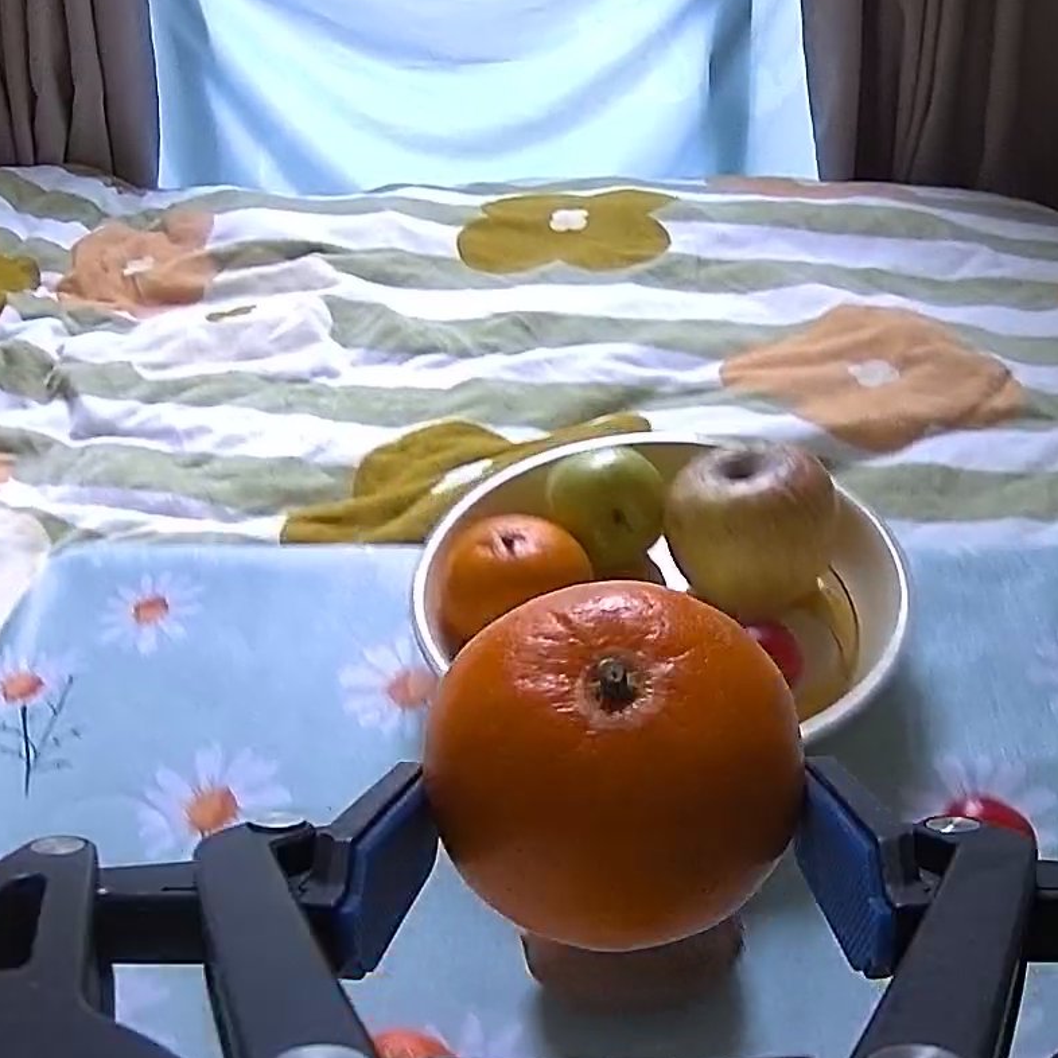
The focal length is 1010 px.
> Is it the large orange at pixel (614, 761) or the green apple at pixel (606, 493) that's farther from the camera? Reply in plain English.
The green apple is the more distant one.
> How far from the large orange at pixel (614, 761) is the green apple at pixel (606, 493)? (in centimetres) Reply in plain English.
Somewhere around 30.5 centimetres.
> Find the true width of the large orange at pixel (614, 761). (in centimetres) Reply in plain English.
Around 5.1 centimetres, I'd say.
